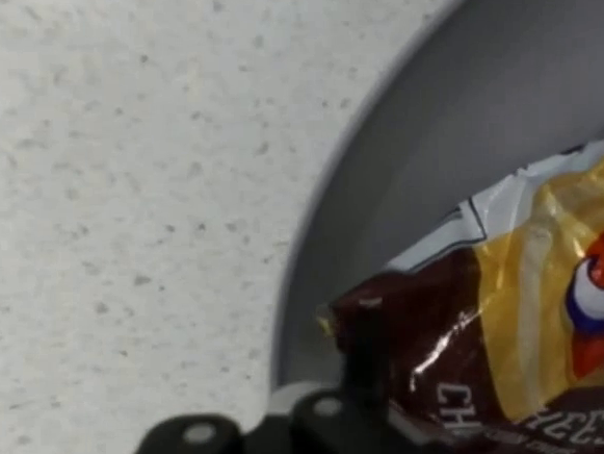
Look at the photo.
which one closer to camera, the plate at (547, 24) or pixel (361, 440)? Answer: pixel (361, 440)
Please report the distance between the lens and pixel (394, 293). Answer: 15.7 cm
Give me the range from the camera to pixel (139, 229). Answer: 18.1 cm
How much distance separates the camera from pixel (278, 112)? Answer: 16.9 cm
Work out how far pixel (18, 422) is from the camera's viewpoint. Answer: 20.3 cm
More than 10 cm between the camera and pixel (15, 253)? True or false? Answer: true
